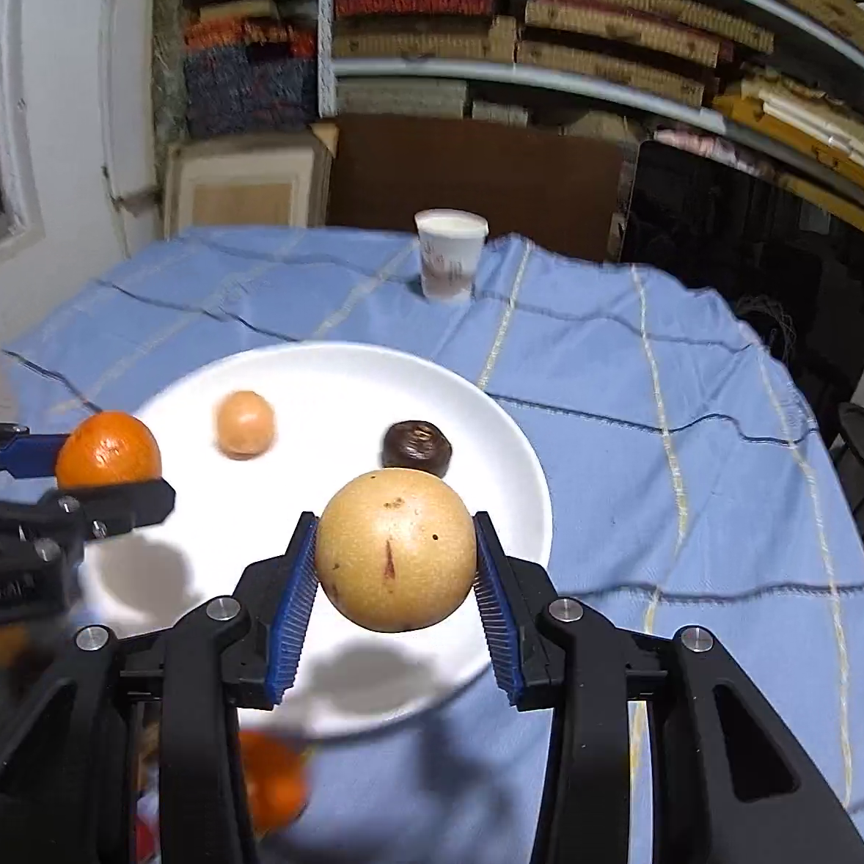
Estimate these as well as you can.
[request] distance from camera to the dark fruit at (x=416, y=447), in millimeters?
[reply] The depth is 264 mm.
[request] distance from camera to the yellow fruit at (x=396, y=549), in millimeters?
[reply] The depth is 94 mm.
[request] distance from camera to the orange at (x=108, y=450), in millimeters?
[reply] The depth is 140 mm.
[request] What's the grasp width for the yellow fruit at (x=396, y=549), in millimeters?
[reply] Around 38 mm across.
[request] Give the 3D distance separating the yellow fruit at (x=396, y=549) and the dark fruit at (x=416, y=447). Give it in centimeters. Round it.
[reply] They're about 17 cm apart.
